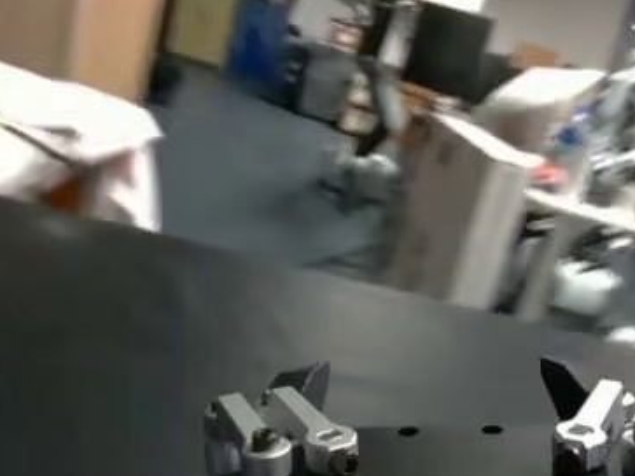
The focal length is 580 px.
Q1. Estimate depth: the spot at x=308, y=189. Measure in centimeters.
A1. 378.8

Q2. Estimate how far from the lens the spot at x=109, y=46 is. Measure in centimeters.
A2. 224.2

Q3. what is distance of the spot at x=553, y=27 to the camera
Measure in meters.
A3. 5.787

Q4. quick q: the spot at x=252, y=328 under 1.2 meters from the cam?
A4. Yes

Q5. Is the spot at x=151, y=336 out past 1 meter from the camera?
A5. No

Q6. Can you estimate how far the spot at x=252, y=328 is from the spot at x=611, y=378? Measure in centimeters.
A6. 38.6

